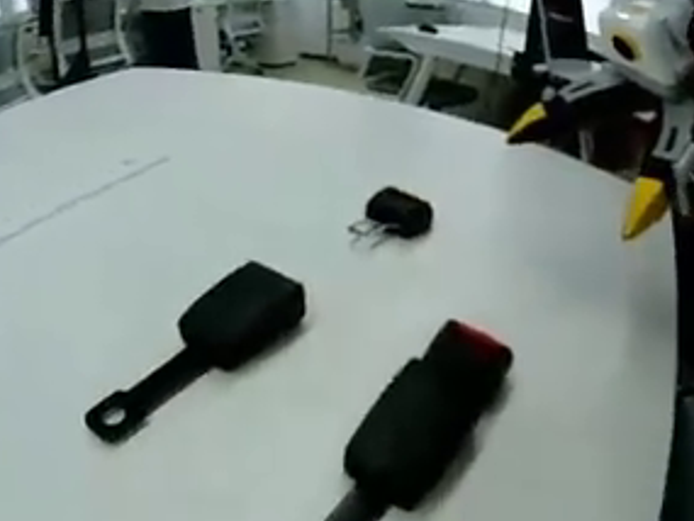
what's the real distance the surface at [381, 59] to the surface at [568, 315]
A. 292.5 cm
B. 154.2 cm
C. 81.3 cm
A. 292.5 cm
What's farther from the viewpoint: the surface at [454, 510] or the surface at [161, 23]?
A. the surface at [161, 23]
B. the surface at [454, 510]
A. the surface at [161, 23]
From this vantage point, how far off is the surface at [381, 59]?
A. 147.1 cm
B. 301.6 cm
B. 301.6 cm
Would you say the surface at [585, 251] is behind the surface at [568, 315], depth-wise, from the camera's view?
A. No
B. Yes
B. Yes
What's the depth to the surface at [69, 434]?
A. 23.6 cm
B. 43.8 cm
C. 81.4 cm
A. 23.6 cm
